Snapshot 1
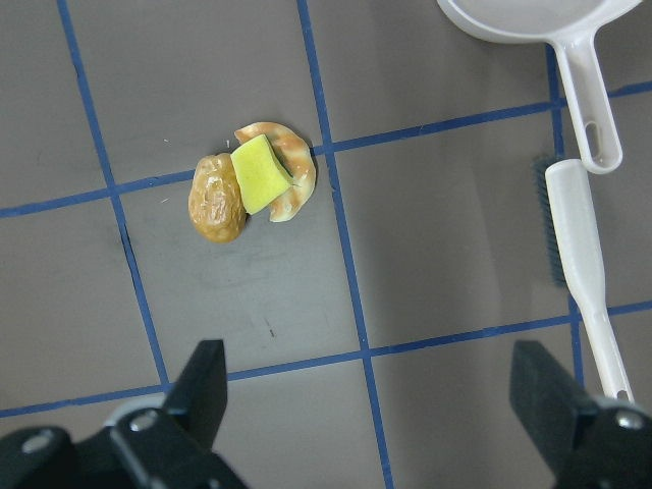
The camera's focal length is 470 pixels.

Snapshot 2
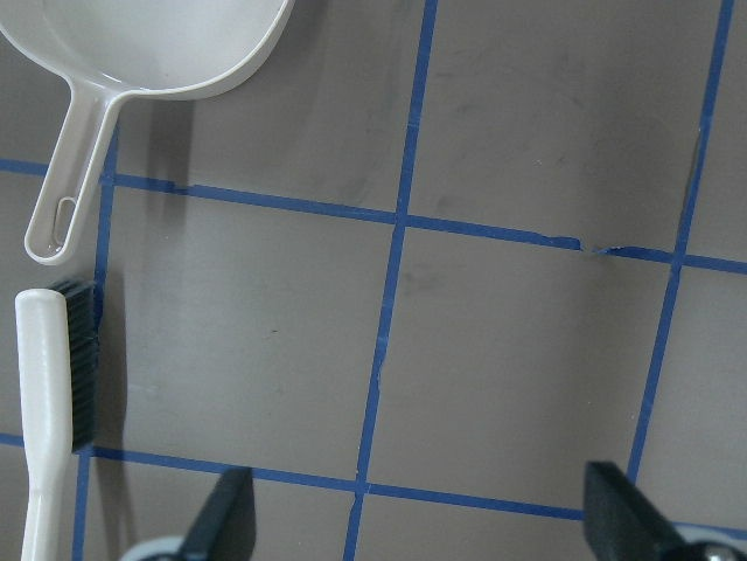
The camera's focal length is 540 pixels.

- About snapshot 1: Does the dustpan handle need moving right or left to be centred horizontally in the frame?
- Left
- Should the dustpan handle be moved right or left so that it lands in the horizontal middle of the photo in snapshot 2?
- Right
